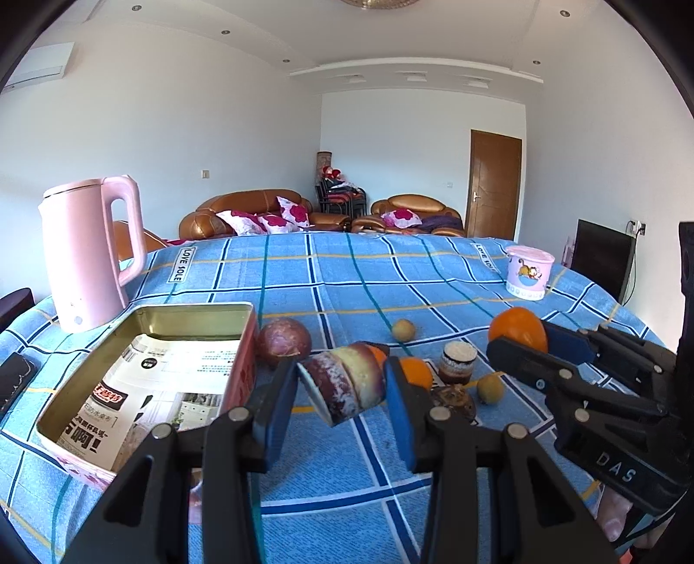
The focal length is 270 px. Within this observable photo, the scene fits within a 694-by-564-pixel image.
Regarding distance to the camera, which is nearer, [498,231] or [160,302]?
[160,302]

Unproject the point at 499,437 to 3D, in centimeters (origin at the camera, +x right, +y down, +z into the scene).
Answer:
(5.2, 4.6, 6.6)

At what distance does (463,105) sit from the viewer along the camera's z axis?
10.255ft

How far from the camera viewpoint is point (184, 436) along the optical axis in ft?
0.220

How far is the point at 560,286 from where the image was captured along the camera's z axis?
39.6 cm

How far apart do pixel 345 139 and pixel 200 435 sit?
15.900 feet

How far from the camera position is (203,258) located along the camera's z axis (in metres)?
0.427

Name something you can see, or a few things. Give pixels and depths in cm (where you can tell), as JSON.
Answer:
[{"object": "pink cartoon cup", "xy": [527, 278], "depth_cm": 39.0}, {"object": "dark wrinkled fruit", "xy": [453, 399], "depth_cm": 17.5}, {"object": "whole purple passion fruit", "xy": [284, 343], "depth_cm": 21.5}, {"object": "pink kettle", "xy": [91, 256]}, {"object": "open pink tin", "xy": [245, 343], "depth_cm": 20.3}]

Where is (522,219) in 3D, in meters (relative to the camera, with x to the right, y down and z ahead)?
(2.988, -1.262, 3.462)

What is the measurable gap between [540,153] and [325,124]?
11.944 ft

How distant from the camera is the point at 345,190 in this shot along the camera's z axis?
12.719 ft

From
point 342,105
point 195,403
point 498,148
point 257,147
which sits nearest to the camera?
point 195,403

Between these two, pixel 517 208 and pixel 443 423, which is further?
pixel 517 208

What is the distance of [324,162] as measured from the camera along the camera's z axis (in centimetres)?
424.9

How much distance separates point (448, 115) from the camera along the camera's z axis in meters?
3.286

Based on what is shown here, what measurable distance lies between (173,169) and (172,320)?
253.3 centimetres

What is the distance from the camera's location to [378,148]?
3.898 m

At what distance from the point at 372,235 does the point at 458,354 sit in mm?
368
